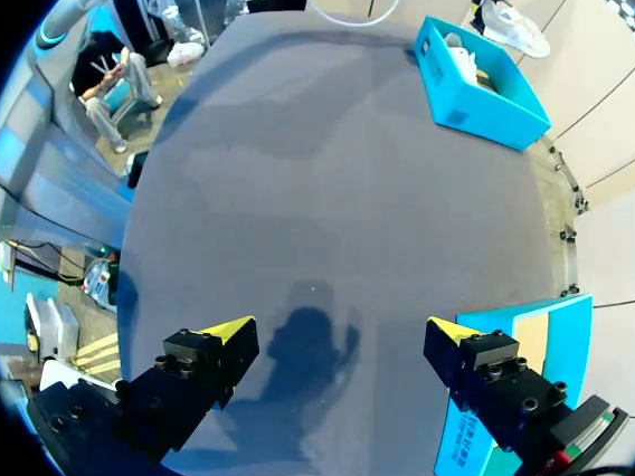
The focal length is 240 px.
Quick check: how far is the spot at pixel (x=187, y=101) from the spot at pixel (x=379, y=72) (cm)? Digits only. 49.1
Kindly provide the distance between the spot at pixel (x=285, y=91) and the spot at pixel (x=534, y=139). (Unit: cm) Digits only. 63.6
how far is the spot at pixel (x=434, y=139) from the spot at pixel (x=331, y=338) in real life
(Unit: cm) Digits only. 43.9
